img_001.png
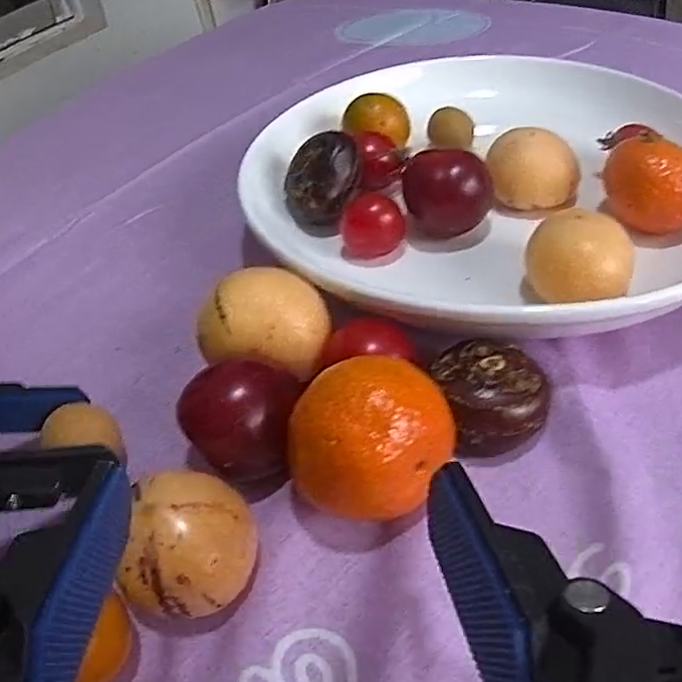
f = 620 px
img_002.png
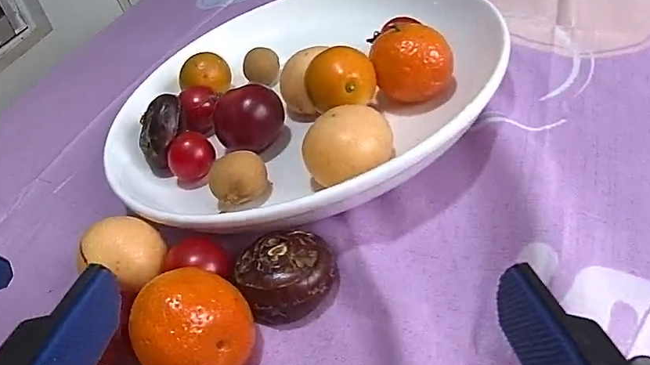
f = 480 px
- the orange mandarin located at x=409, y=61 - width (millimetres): 44
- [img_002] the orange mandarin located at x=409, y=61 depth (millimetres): 246
